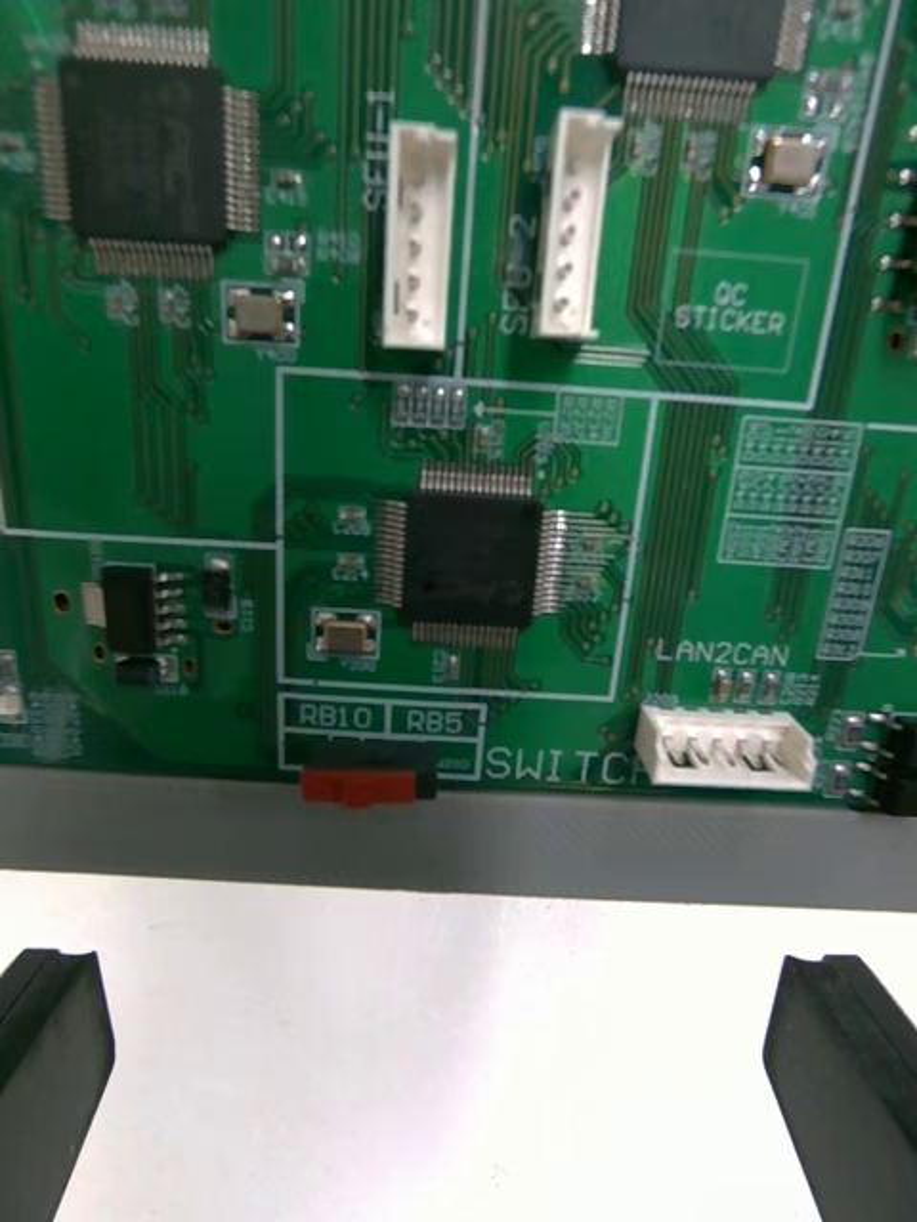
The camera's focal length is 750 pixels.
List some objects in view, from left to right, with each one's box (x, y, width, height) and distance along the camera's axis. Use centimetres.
- green circuit board: [0, 0, 917, 804]; 5.2 cm
- gray base plate: [0, 769, 917, 142]; 6.5 cm

